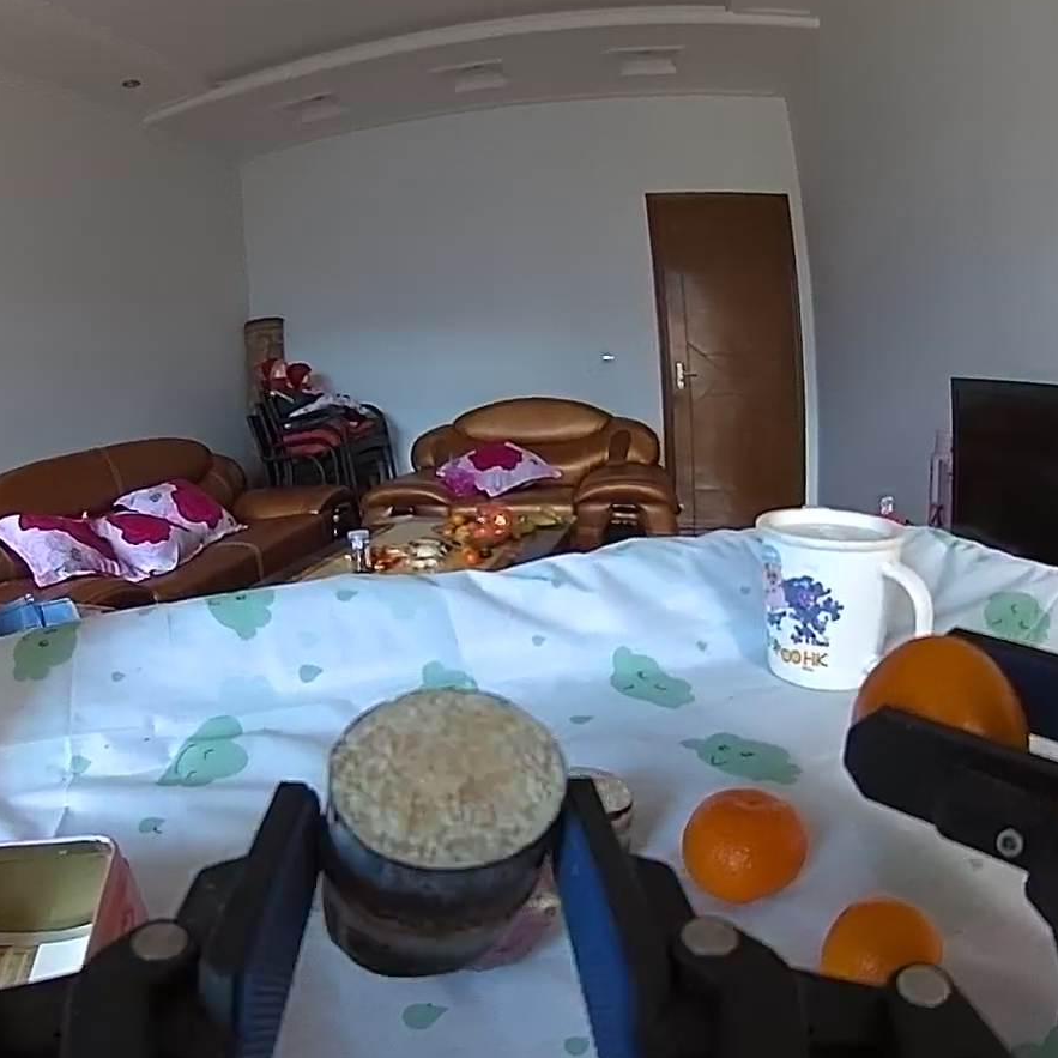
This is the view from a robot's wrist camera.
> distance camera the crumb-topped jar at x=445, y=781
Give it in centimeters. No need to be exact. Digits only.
11
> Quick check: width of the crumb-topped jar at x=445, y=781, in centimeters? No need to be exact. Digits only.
3
